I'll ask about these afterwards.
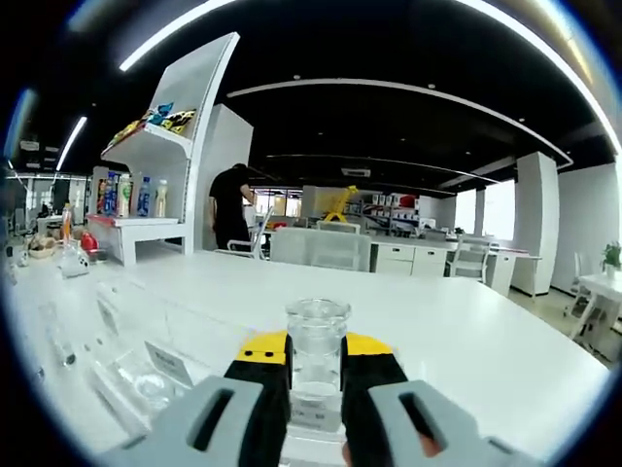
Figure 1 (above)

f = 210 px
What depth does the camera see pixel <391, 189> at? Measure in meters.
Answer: approximately 5.48 metres
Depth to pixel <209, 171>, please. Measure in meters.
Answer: approximately 2.48 metres
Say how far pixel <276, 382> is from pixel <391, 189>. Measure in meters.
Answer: approximately 5.94 metres
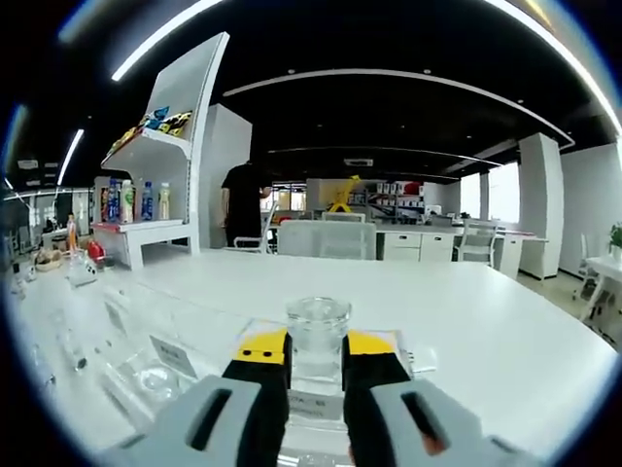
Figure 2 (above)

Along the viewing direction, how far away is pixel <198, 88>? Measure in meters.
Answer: approximately 0.73 metres
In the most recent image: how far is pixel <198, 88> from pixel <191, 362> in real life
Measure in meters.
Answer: approximately 1.18 metres
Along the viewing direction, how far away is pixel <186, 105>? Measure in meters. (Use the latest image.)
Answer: approximately 0.76 metres
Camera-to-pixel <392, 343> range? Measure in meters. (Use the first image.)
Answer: approximately 0.32 metres
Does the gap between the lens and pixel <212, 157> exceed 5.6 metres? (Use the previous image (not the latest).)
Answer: no
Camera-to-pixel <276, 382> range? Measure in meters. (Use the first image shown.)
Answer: approximately 0.06 metres
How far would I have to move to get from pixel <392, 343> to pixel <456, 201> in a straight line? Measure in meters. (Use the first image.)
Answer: approximately 6.00 metres
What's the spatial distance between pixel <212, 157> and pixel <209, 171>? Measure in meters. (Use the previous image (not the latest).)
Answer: approximately 0.22 metres
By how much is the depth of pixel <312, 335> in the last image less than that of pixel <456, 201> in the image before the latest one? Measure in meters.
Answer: 4.76 metres
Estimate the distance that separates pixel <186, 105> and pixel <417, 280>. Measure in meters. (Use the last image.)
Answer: approximately 1.32 metres
